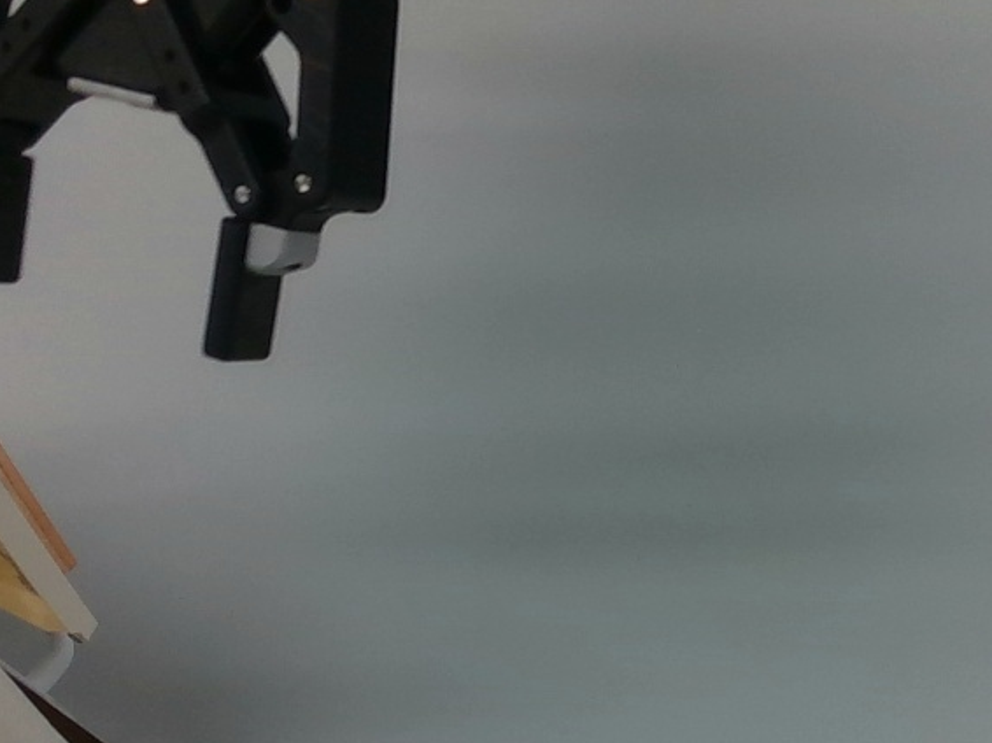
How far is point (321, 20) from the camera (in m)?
0.385
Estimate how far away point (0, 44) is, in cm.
42.2
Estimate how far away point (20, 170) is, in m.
0.453
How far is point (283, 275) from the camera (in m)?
0.417
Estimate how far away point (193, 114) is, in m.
0.399
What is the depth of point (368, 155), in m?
0.407
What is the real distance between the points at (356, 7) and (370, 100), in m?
0.023
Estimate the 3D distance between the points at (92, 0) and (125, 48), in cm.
1.6
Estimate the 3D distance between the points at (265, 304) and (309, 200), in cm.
3.4
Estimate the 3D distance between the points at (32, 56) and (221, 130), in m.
0.065
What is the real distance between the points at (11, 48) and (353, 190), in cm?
10.5
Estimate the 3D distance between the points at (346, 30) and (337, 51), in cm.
0.6
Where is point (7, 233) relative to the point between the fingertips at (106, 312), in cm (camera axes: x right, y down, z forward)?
-3.4, -2.5, 1.5
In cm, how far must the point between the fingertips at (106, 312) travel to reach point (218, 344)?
5.0
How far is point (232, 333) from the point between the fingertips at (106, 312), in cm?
5.0
